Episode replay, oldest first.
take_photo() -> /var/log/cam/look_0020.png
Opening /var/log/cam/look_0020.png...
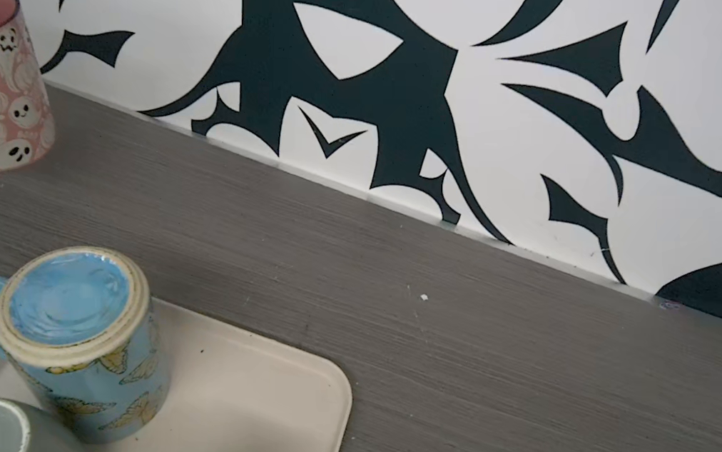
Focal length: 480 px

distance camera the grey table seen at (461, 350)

45.6 cm

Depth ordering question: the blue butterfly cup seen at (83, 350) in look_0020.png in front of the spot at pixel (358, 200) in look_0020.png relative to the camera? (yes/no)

yes

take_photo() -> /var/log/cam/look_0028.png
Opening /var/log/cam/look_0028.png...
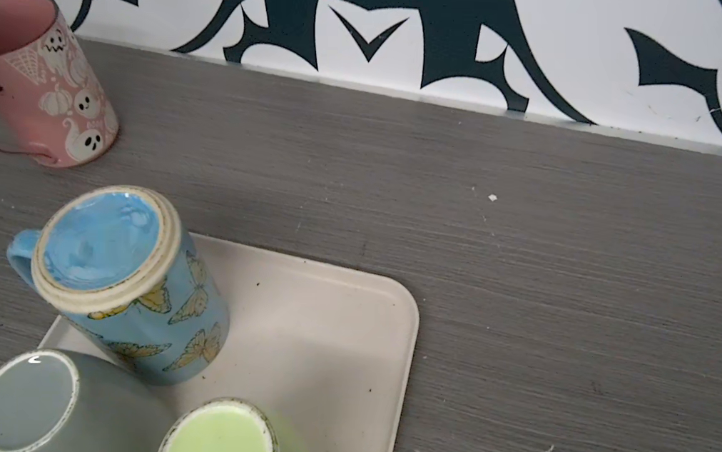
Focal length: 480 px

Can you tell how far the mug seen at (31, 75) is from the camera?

40.4 cm

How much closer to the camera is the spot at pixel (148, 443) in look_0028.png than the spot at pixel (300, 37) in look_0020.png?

23.8 cm

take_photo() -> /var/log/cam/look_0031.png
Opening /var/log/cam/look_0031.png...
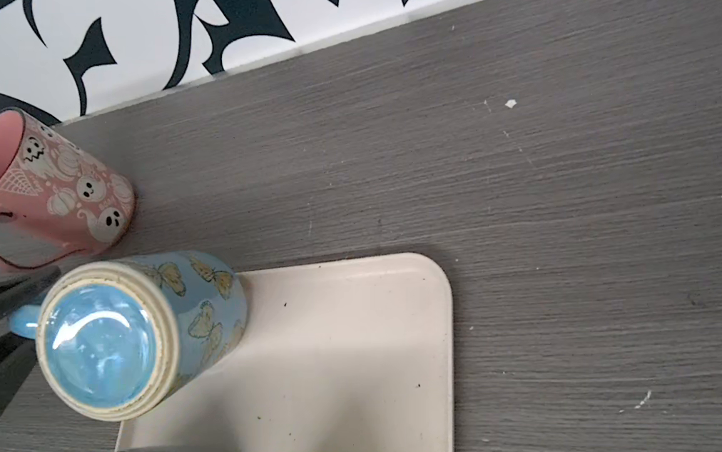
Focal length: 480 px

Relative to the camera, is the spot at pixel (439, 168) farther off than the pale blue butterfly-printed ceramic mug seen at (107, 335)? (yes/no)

yes

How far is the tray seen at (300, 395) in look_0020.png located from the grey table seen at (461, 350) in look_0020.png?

16.1 cm

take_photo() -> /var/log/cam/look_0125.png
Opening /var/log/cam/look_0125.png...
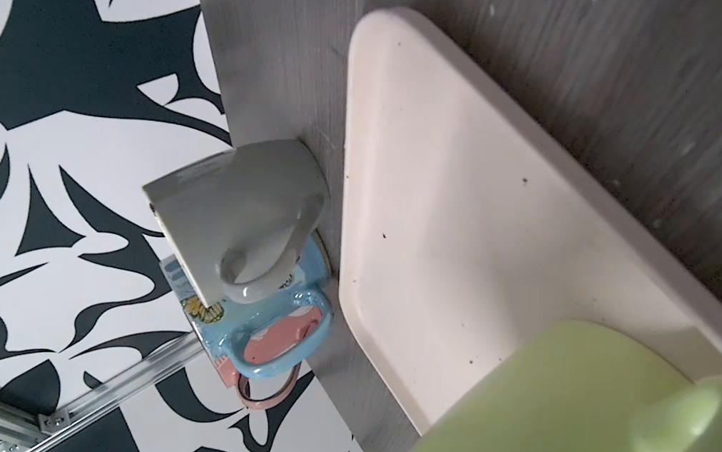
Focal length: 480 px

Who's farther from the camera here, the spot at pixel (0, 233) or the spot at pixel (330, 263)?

the spot at pixel (0, 233)

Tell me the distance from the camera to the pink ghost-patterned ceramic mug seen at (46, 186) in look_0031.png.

42.3 cm

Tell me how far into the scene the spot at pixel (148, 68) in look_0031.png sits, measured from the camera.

58.6 cm

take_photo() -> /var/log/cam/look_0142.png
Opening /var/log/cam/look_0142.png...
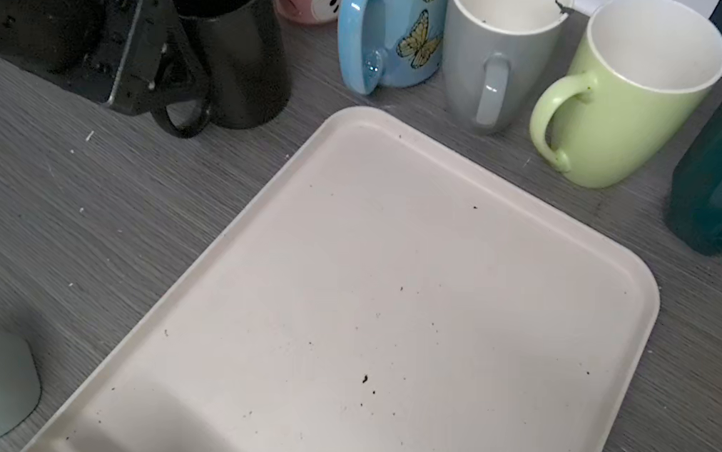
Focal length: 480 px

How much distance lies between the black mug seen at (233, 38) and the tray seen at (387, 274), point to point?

18.0 cm

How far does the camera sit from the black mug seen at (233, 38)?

33.5 cm

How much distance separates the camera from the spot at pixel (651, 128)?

29.2 cm

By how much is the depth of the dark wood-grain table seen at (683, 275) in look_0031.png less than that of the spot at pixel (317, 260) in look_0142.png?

7.2 cm

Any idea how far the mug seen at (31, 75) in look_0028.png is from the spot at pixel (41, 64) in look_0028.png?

1.1 cm

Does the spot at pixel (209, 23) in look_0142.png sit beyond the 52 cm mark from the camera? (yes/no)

no

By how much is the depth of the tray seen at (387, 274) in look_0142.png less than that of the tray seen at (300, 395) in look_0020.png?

6.8 cm

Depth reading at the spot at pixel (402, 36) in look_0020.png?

49.9 cm

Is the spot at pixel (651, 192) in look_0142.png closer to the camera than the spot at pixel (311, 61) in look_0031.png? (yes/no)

yes

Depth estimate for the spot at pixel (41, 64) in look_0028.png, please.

40.6 cm

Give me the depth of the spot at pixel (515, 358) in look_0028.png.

35.0 cm

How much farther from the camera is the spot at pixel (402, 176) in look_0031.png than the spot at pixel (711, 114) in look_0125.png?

28.0 cm

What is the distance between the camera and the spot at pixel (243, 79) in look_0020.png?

57.9 cm

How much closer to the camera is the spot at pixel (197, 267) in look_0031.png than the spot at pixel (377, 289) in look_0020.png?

16.5 cm

